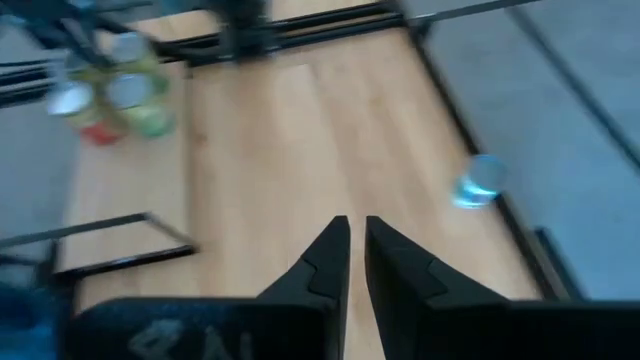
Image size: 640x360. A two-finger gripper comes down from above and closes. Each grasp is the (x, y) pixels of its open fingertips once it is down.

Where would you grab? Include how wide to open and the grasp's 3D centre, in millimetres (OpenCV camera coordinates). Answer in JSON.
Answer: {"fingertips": [[18, 278], [56, 247]], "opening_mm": 61, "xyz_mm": [-434, 131, 493]}

